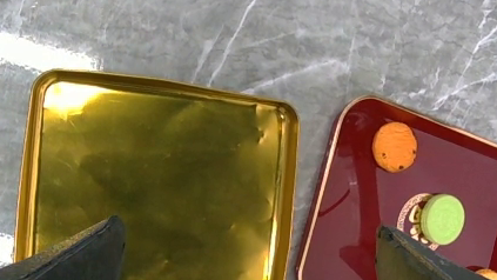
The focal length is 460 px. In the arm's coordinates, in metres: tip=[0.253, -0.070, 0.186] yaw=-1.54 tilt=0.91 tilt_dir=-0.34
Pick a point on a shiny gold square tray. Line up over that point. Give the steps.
Shiny gold square tray: pixel (193, 162)
Going straight down, the gripper lands at: (150, 190)
Offset right in the image ≈ 0.030 m
Offset up in the image ≈ 0.019 m
Image right, in the arm's axes = (cos(yaw), sin(yaw)) = (cos(-1.54), sin(-1.54)) = (0.031, -1.000)
Image up, in the arm's axes = (-sin(yaw), cos(yaw)) = (1.000, 0.031)
Move = offset right * image right + offset up * image up = 0.030 * (0.031, -1.000) + 0.019 * (1.000, 0.031) = (0.020, -0.029) m
Target = tip + move = (0.253, -0.070) + (0.020, -0.029) = (0.273, -0.099) m
Length of the move = sqrt(0.020^2 + (-0.029)^2) = 0.035 m
Already lined up (within 0.02 m)? 0.035 >= 0.02, so no
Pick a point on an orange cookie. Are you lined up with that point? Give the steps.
Orange cookie: pixel (394, 142)
Going straight down, the gripper lands at: (150, 190)
Offset right in the image ≈ 0.193 m
Offset up in the image ≈ 0.035 m
Image right, in the arm's axes = (cos(yaw), sin(yaw)) = (cos(-1.54), sin(-1.54)) = (0.031, -1.000)
Image up, in the arm's axes = (-sin(yaw), cos(yaw)) = (1.000, 0.031)
Move = offset right * image right + offset up * image up = 0.193 * (0.031, -1.000) + 0.035 * (1.000, 0.031) = (0.041, -0.192) m
Target = tip + move = (0.253, -0.070) + (0.041, -0.192) = (0.294, -0.262) m
Length of the move = sqrt(0.041^2 + (-0.192)^2) = 0.196 m
Lined up (within 0.02 m)? 0.196 >= 0.02, so no
